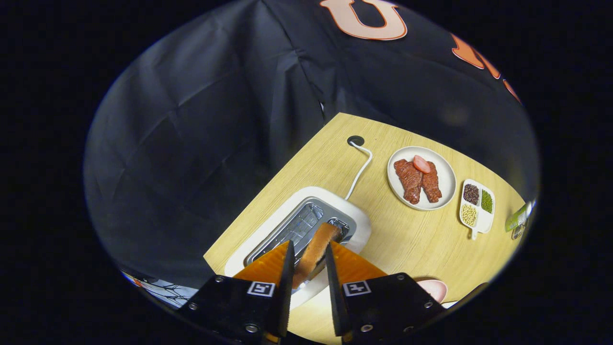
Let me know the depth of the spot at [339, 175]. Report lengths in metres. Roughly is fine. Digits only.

0.42

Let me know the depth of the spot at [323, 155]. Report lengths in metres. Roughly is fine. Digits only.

0.48

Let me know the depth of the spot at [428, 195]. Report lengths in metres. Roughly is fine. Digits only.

0.30

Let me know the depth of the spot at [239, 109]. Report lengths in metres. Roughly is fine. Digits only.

0.61

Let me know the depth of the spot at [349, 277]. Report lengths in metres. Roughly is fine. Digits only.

0.08

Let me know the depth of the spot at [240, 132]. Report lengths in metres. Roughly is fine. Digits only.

0.68

